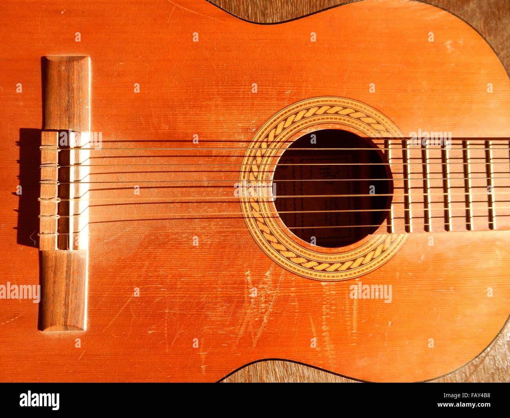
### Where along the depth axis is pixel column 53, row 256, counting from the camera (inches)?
9.7

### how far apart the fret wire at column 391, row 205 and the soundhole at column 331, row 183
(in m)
0.071

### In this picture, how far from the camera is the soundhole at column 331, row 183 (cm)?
32.6

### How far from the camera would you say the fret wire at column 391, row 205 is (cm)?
26.3

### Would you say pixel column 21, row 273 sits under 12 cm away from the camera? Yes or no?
No

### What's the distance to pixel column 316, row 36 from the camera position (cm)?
26.6

